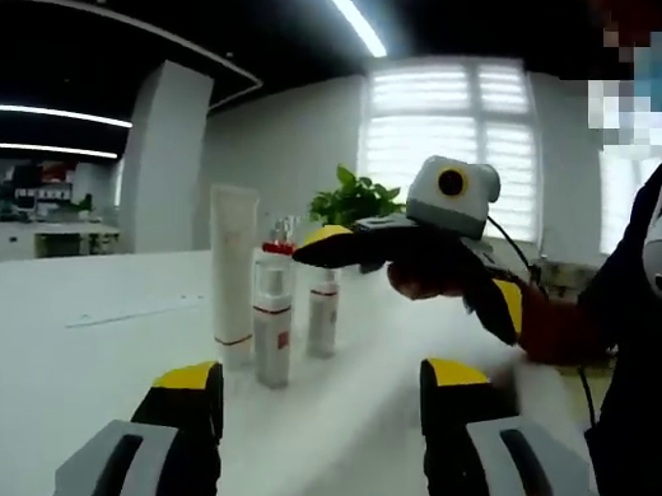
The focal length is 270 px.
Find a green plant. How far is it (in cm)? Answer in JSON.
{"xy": [359, 199], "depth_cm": 98.3}
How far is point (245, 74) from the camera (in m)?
2.71
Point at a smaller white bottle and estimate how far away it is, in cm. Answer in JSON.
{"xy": [274, 295], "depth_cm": 23.0}
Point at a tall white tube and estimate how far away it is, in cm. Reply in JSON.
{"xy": [234, 205], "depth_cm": 25.0}
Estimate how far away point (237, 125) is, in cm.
351.5
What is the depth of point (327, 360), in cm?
29.9
